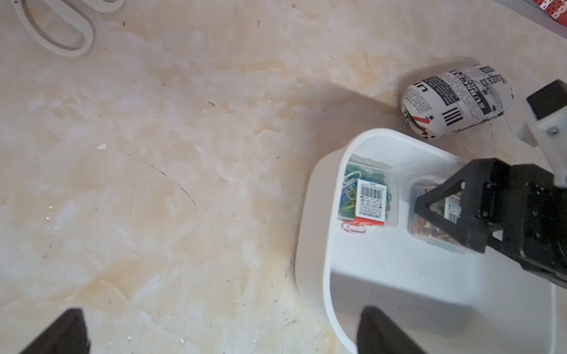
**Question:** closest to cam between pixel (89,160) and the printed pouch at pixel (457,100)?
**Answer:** Pixel (89,160).

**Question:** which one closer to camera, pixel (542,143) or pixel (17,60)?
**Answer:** Pixel (17,60).

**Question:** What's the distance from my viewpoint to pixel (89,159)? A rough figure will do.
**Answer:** Roughly 23 cm.

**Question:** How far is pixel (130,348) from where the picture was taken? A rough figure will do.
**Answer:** Roughly 24 cm.

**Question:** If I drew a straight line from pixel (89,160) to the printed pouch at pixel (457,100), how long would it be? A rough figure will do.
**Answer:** Roughly 36 cm.

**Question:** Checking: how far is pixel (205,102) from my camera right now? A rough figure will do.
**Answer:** Roughly 28 cm.

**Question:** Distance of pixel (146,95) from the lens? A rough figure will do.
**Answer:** Roughly 26 cm.

